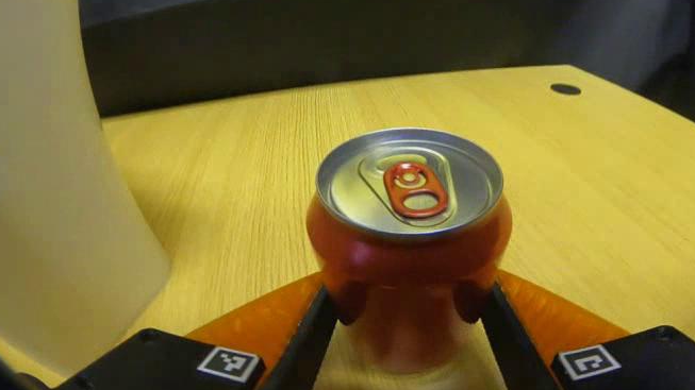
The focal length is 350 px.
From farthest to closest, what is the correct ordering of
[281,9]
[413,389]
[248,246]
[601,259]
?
[281,9] → [248,246] → [601,259] → [413,389]

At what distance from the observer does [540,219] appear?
8.99 inches

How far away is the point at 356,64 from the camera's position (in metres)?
0.487

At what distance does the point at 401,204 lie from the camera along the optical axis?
0.301ft

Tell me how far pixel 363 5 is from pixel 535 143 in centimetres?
32.1

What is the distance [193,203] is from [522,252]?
0.279 metres

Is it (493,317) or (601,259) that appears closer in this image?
(493,317)

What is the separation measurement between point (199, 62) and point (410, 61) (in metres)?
0.332

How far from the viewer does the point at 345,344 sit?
0.172m

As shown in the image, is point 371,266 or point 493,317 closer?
point 371,266

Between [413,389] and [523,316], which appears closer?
[523,316]

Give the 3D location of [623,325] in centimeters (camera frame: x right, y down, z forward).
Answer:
(15.4, 10.0, 14.0)

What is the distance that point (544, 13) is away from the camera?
431 mm

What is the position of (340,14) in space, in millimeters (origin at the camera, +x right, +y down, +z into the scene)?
(-21, -285, 417)

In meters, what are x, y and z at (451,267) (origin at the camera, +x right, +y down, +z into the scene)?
(0.027, 0.023, 0.088)

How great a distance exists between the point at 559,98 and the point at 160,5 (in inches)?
23.69

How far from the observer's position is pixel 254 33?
0.420m

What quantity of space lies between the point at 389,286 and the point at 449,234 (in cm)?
2.4

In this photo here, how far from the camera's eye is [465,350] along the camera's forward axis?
0.515ft

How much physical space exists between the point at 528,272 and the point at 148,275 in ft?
0.845

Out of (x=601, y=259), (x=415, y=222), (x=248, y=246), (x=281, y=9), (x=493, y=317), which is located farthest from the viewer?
(x=281, y=9)

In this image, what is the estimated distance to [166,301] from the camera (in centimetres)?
20.9

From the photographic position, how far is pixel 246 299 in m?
0.210
